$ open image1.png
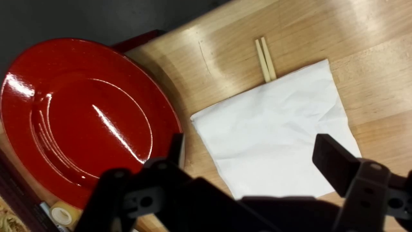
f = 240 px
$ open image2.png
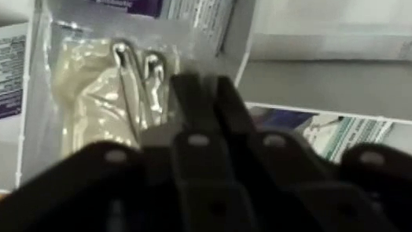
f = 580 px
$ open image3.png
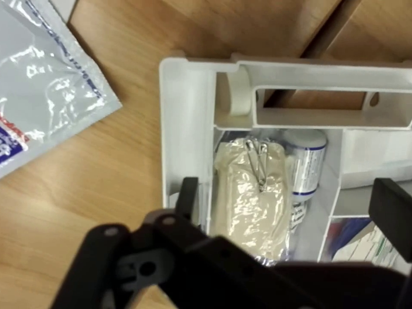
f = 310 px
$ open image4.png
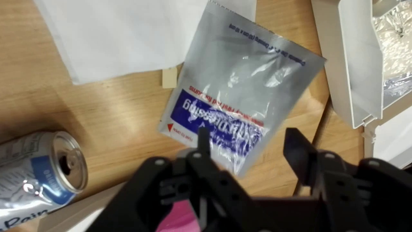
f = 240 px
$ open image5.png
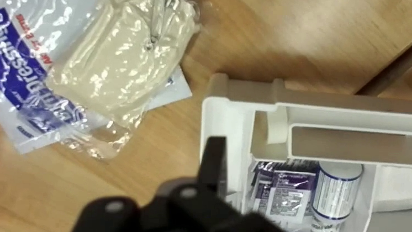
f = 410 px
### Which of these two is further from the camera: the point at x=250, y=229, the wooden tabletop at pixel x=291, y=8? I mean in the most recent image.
The wooden tabletop at pixel x=291, y=8.

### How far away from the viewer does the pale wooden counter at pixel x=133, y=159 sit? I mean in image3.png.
25.5 centimeters.

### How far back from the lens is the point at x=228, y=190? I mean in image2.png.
10.5 centimeters.

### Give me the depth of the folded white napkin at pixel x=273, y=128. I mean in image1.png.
28.2 centimeters.

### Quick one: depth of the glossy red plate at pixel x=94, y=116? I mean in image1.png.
33.6 centimeters.

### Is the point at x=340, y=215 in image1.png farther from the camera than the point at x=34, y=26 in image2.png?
No.

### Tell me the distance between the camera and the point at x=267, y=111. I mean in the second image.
29.0 centimeters.

